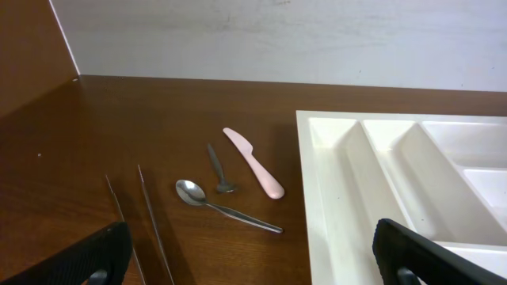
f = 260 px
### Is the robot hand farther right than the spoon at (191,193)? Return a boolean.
True

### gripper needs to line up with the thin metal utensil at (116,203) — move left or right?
left

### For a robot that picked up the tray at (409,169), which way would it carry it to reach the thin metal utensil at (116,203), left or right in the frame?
left

